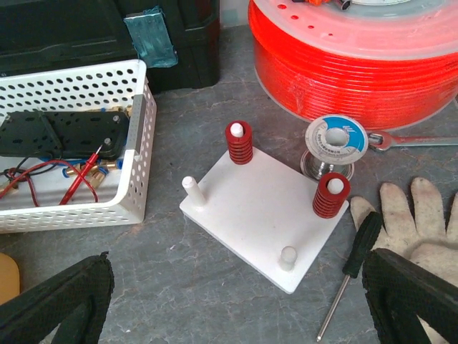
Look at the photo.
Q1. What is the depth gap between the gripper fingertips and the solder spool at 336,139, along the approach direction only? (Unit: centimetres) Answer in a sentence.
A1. To be level with the solder spool at 336,139, the gripper must still advance 21.3 cm.

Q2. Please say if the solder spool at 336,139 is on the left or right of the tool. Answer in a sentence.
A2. To line up with the solder spool at 336,139, the gripper must shift right.

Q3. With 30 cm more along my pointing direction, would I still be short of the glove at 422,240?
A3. no

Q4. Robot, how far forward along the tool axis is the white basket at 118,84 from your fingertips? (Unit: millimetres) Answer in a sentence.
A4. The white basket at 118,84 lies ahead of the gripper tips, along the gripper axis, by 322 mm.

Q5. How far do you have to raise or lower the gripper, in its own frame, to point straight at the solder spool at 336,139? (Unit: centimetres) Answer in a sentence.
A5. The up/down offset of the solder spool at 336,139 from the tool axis, in the tool frame, is 3.2 cm down.

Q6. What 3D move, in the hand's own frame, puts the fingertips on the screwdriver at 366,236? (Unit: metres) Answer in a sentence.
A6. The TCP reaches the screwdriver at 366,236 after a tool-frame translation of 0.140 m right, 0.116 m down and 0.156 m forward.

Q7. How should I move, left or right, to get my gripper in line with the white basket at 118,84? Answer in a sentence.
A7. To bring the tool in line with the white basket at 118,84, nudge it left.

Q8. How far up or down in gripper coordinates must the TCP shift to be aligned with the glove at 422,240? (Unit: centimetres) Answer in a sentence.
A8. The gripper's vertical error to the glove at 422,240, expressed in its own frame, is 12.2 cm down.

